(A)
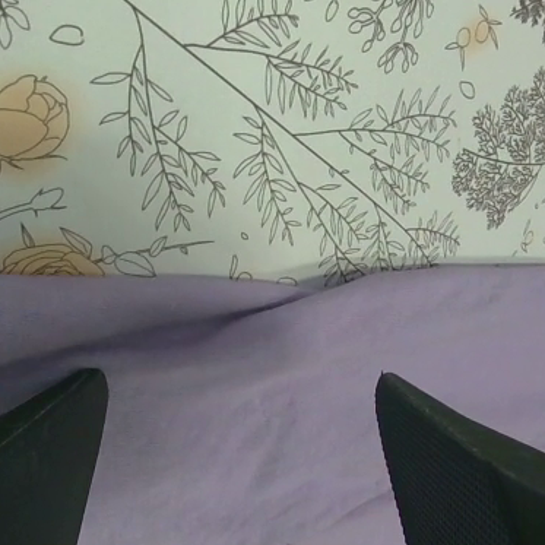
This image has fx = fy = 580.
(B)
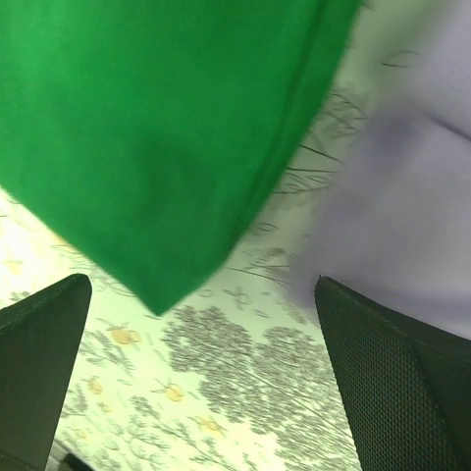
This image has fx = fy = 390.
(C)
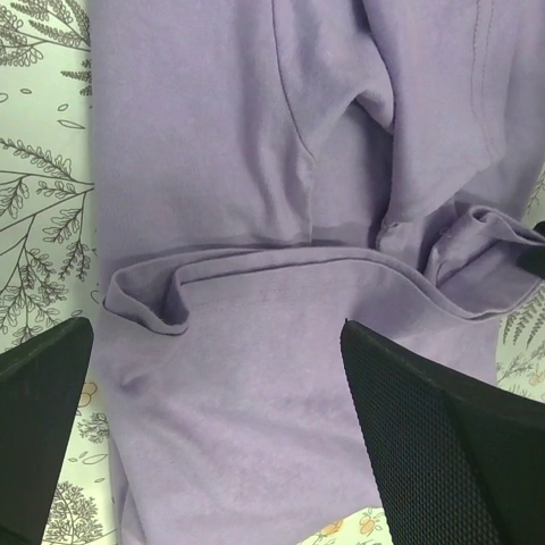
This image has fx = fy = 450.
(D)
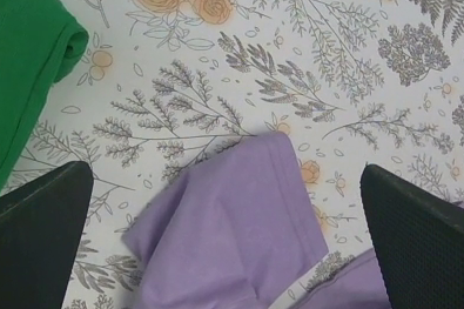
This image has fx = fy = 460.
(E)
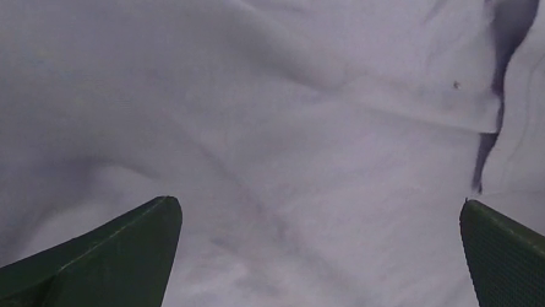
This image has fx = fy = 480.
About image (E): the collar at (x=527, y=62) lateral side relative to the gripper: right
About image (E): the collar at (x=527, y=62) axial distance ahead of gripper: 0.091 metres
